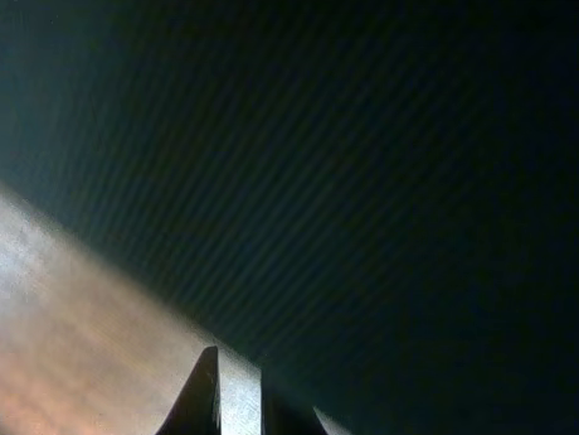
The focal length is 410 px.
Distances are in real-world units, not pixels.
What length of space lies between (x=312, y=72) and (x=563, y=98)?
0.06m

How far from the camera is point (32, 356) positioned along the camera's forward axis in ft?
0.61

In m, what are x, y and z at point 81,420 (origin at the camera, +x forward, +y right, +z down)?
(0.199, -0.107, 0.104)

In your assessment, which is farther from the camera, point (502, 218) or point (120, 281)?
point (120, 281)

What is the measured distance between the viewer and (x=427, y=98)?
101 mm

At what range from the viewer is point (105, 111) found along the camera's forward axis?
121mm

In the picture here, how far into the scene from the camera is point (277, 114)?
0.11 meters

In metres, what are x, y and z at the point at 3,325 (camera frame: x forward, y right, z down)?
(0.181, -0.137, 0.052)

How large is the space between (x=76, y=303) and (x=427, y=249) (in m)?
0.14

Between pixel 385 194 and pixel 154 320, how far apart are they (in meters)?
0.10

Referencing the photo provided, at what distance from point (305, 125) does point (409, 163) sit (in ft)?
0.09

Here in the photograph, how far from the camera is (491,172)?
10.6 centimetres

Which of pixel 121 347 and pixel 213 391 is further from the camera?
pixel 121 347

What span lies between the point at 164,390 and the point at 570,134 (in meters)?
0.17

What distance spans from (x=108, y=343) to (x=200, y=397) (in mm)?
118

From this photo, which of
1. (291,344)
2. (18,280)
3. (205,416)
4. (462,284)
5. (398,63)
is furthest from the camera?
(18,280)

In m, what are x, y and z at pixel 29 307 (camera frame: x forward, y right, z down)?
(0.170, -0.115, 0.040)

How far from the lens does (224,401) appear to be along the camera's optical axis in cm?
16.1

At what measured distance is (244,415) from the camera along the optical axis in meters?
0.16

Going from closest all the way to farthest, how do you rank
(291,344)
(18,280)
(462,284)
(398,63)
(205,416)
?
1. (205,416)
2. (398,63)
3. (462,284)
4. (291,344)
5. (18,280)

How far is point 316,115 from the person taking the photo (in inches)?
4.26

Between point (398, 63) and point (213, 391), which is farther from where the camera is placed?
point (398, 63)

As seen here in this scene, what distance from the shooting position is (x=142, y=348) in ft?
0.53
